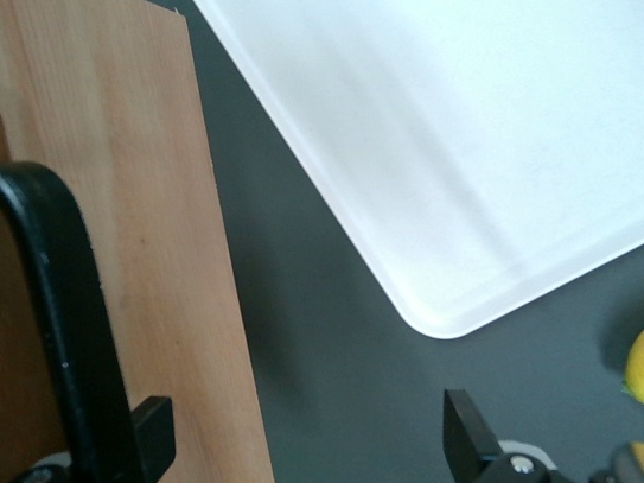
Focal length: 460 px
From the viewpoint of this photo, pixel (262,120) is 36.5 cm away.
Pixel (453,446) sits 12.0 cm from the camera.
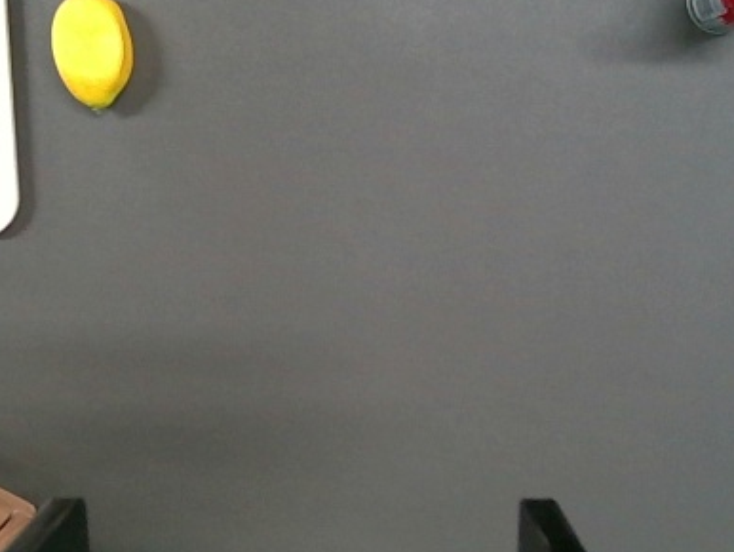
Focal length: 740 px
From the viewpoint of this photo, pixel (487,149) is 58.9 cm away.
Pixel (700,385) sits 63.2 cm from the camera.
